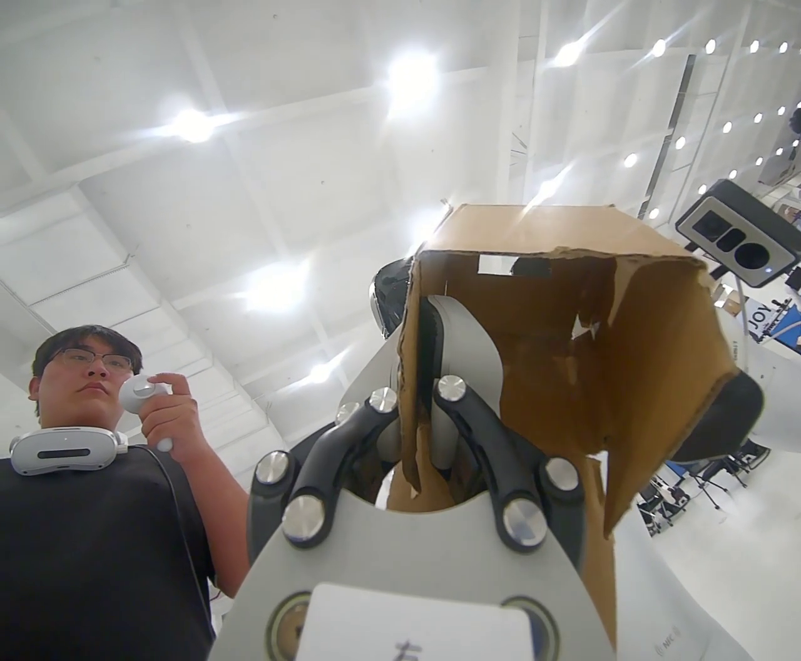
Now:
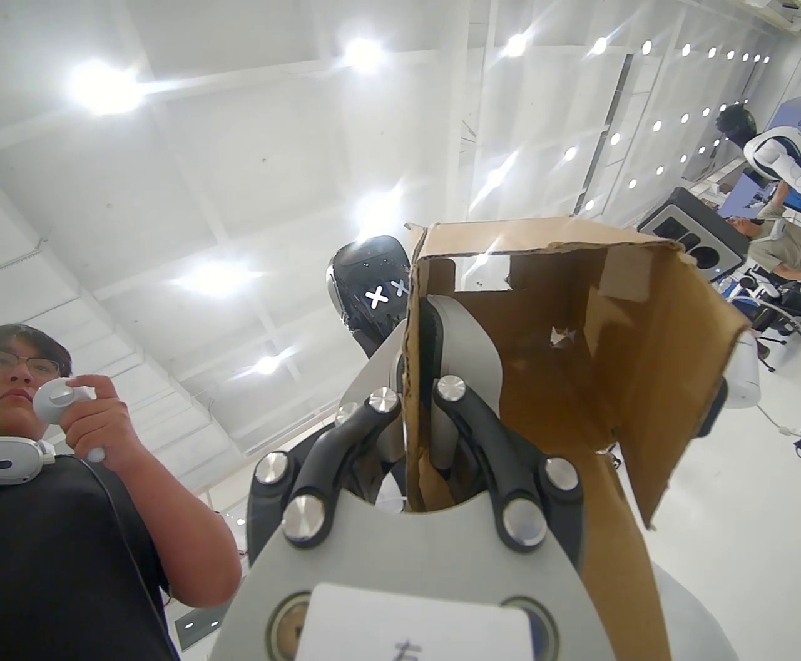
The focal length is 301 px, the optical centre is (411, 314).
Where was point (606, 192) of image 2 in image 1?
[672, 199]
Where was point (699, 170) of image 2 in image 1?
[777, 173]
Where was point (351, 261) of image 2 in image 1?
[393, 279]
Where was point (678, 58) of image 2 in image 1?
[746, 55]
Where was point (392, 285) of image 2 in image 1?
hidden
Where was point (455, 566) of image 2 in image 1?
on the gripper
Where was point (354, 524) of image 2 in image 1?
on the gripper
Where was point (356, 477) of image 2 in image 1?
on the gripper
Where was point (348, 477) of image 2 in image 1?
on the gripper
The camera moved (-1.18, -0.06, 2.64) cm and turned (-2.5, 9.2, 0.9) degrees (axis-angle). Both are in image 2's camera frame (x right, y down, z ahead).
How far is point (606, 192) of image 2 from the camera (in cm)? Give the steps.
Match in image 1: (672, 199)
Lens distortion: small
Corrected for the turn = (672, 199) rotated by (2.5, -9.2, -0.9) degrees = (599, 194)
Disparity in x = 599 − 606 = -7 px, too small to triangulate
Depth by eye ≈ 546.1 cm
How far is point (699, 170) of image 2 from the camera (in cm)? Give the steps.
Match in image 1: (777, 173)
Lens distortion: too large to triangulate
Depth by eye ≈ 589.7 cm
